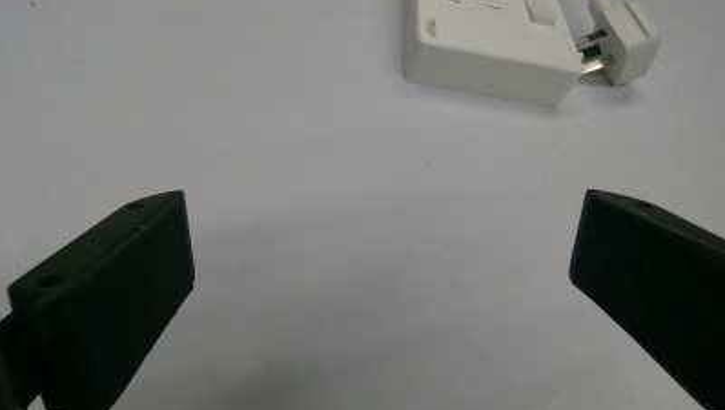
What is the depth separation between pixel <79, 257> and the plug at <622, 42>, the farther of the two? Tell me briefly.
The plug at <622, 42> sits 145 mm further back.
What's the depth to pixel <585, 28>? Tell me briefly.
Looks like 263 mm.
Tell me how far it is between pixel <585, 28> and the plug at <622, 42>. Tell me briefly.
Somewhere around 66 mm.
